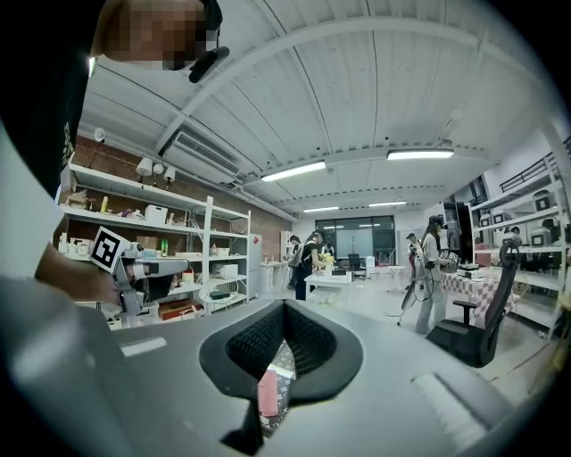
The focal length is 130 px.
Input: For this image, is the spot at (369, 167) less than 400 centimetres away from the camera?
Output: yes
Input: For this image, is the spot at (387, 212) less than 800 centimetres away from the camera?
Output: yes
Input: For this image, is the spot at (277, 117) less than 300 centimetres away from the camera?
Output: yes
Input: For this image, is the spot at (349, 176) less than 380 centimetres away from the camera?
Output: yes
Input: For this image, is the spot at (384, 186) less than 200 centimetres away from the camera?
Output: no
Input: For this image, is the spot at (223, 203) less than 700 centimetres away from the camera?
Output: yes
